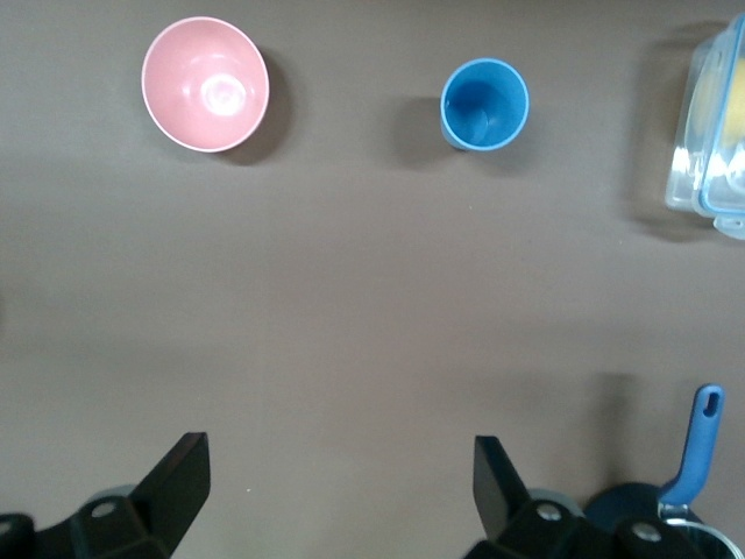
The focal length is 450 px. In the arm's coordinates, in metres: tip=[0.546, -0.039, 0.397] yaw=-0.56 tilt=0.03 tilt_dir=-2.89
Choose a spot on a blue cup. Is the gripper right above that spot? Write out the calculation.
Blue cup: at (484, 101)
Going straight down, the gripper lands at: (371, 283)
Offset right in the picture ≈ 0.132 m
Offset up in the picture ≈ 0.210 m
Picture right, in the arm's axes = (cos(yaw), sin(yaw)) = (cos(-0.56), sin(-0.56)) = (0.847, -0.531)
Picture up, in the arm's axes = (-sin(yaw), cos(yaw)) = (0.531, 0.847)
Move = offset right × picture right + offset up × picture up = 0.132 × (0.847, -0.531) + 0.210 × (0.531, 0.847) = (0.223, 0.108) m
Target = tip + move = (0.546, -0.039) + (0.223, 0.108) = (0.769, 0.069) m
Length of the move = √(0.223² + 0.108²) = 0.248 m
Lined up (within 0.02 m)? 0.248 ≥ 0.02, so no
